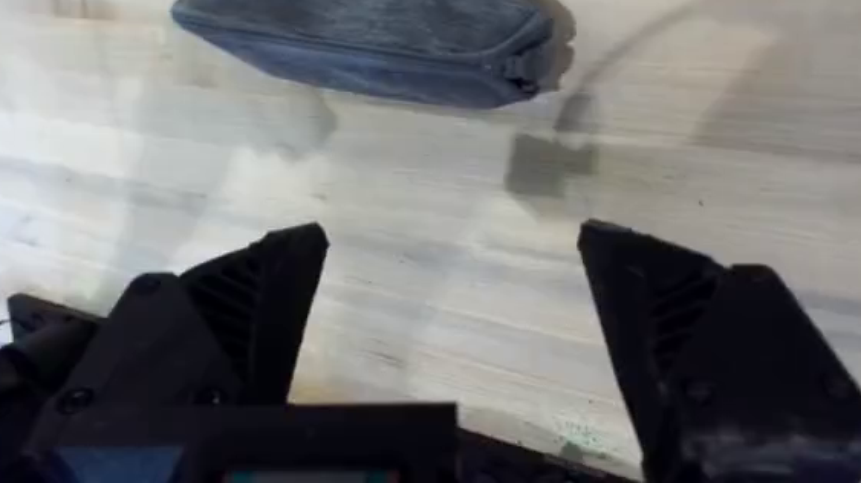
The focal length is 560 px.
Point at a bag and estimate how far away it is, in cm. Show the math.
Location: (399, 26)
Edges: (173, 6), (549, 42)
Apparent size = sqrt((549 - 173)**2 + (42 - 6)**2) = 378 px
True size ~ 21.9 cm
Distance = focal length * true size / apparent size = 560 * 21.9 / 378 = 32.4 cm
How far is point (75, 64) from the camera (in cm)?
49.1
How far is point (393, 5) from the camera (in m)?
0.301
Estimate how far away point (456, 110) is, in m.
0.380
